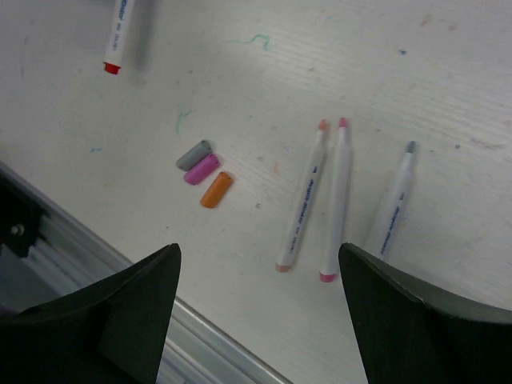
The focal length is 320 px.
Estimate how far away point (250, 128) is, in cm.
23.9
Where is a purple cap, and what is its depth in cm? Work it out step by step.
Position in the image: (210, 163)
Edge pixels: (187, 182), (216, 158)
Span in the image = √((216 - 187)² + (182 - 158)²) = 38 px
Physical span ≈ 3.2 cm
Distance = focal length × physical span / span in the image = 320 × 3.2 / 38 = 26.9 cm
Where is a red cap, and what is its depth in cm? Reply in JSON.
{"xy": [110, 68], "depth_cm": 25.4}
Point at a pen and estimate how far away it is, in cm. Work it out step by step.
Position in the image: (310, 180)
Edge pixels: (282, 271), (326, 127)
Span in the image = √((326 - 282)² + (271 - 127)²) = 151 px
Physical span ≈ 10.8 cm
Distance = focal length × physical span / span in the image = 320 × 10.8 / 151 = 22.9 cm
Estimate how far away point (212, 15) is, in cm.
24.2
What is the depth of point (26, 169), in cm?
36.5
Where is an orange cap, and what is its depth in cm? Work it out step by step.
Position in the image: (222, 182)
Edge pixels: (205, 206), (228, 174)
Span in the image = √((228 - 205)² + (206 - 174)²) = 39 px
Physical span ≈ 3.2 cm
Distance = focal length × physical span / span in the image = 320 × 3.2 / 39 = 26.3 cm
